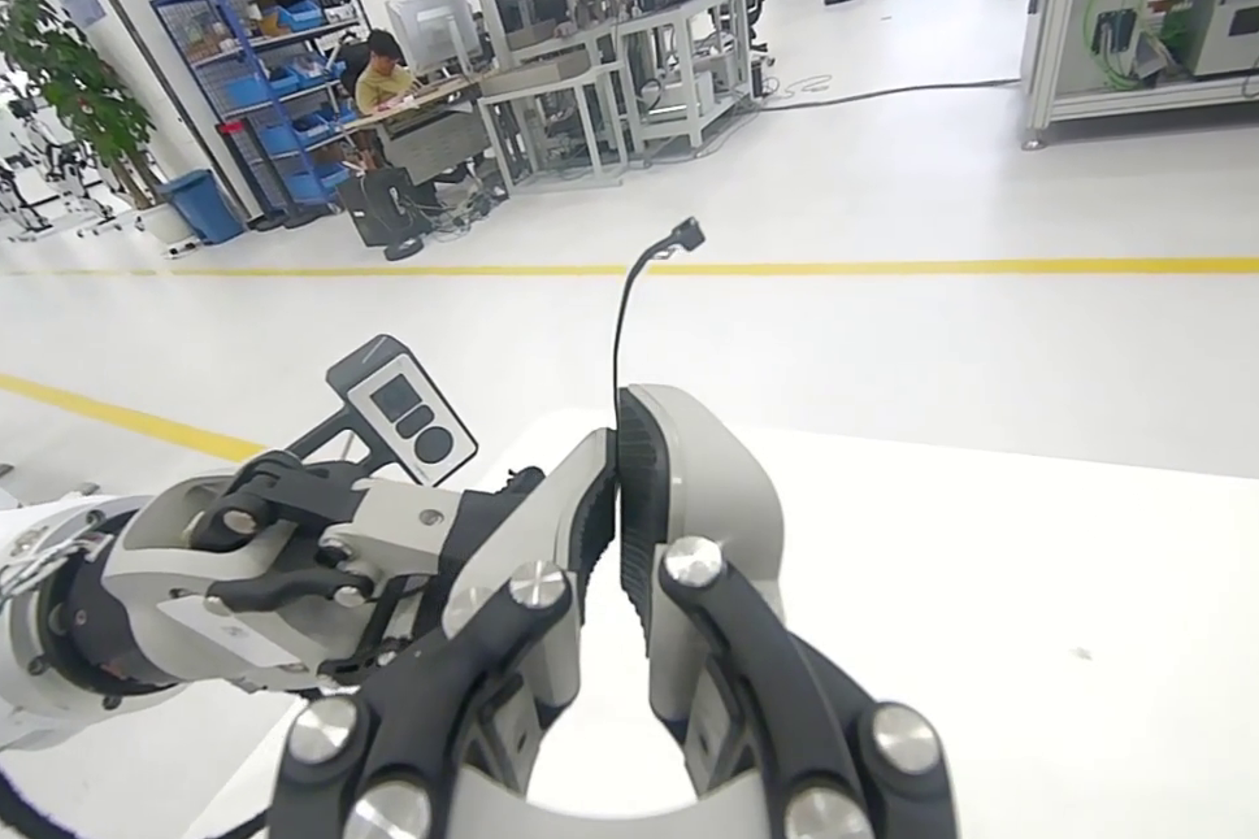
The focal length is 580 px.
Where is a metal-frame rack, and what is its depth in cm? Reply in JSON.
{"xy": [260, 112], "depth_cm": 445.7}
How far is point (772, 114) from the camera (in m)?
4.137
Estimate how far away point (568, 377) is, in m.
2.050
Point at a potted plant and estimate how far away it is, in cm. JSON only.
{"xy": [29, 31], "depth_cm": 398.4}
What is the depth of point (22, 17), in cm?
395.4
